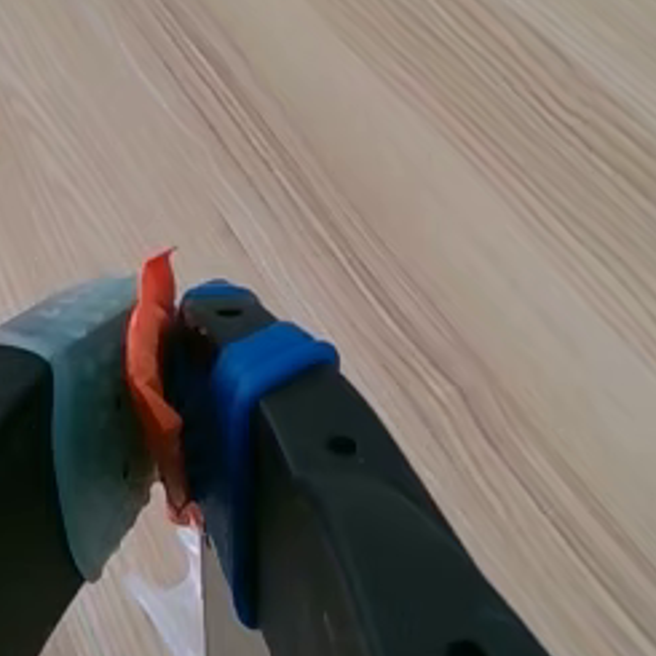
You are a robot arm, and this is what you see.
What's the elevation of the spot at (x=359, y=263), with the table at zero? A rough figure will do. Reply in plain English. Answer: The spot at (x=359, y=263) is 0 millimeters above the table.
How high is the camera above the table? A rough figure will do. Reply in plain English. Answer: The lens's height over the table is 382 millimeters.
